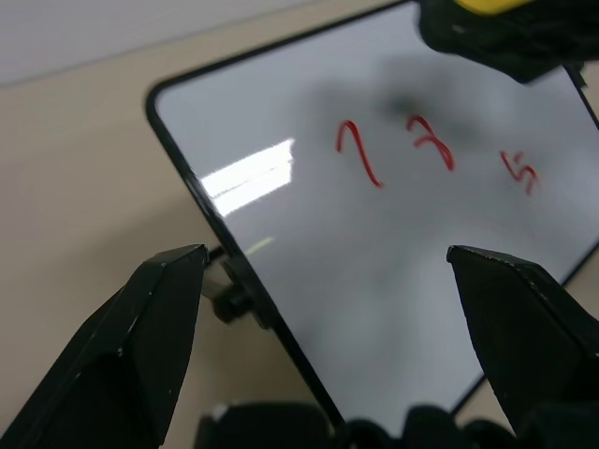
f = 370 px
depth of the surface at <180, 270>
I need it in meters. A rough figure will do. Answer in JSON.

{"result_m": 0.08}

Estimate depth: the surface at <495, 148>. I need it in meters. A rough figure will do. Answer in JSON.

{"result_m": 0.21}

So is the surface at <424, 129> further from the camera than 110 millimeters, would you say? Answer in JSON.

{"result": true}

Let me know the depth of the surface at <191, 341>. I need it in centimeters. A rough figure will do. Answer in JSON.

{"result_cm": 9}

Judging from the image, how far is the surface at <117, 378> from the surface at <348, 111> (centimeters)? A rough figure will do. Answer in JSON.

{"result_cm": 15}

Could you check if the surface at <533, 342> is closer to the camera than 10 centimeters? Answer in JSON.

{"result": true}

